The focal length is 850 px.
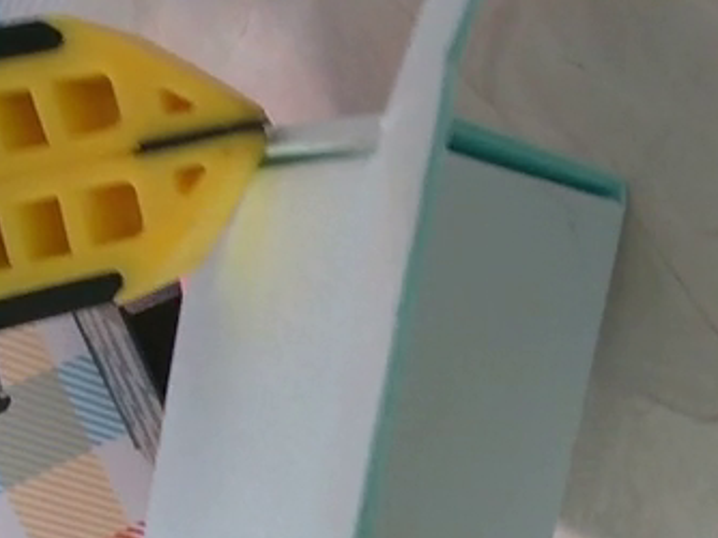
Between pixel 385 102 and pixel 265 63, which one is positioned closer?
pixel 385 102

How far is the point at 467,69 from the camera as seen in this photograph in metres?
0.164

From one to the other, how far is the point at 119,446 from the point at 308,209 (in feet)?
2.291

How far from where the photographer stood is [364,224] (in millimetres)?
131

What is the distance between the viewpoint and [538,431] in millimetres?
135

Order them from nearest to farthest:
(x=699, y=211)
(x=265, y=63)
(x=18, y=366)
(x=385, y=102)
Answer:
(x=699, y=211) < (x=385, y=102) < (x=265, y=63) < (x=18, y=366)

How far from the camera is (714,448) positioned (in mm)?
141

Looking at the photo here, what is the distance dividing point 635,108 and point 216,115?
0.071m

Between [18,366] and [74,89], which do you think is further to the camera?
[18,366]

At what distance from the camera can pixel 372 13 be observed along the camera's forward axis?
0.612ft

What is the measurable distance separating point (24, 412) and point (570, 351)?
2.332 feet

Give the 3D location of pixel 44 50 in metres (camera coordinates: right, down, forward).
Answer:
(-0.054, -0.037, 0.146)

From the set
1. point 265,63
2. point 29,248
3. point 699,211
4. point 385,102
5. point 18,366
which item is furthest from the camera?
point 18,366

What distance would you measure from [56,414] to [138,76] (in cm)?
67.8

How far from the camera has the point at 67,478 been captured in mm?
767

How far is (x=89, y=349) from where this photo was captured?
756 mm

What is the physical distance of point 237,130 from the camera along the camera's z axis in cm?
15.5

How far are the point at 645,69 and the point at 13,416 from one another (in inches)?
28.79

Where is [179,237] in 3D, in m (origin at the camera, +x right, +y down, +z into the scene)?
(-0.033, -0.005, 0.155)

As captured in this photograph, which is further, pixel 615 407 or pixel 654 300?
pixel 615 407

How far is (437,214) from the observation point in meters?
0.121

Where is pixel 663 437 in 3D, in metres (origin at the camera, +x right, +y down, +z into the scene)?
(0.055, 0.031, 0.153)

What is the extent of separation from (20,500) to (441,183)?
0.742 metres
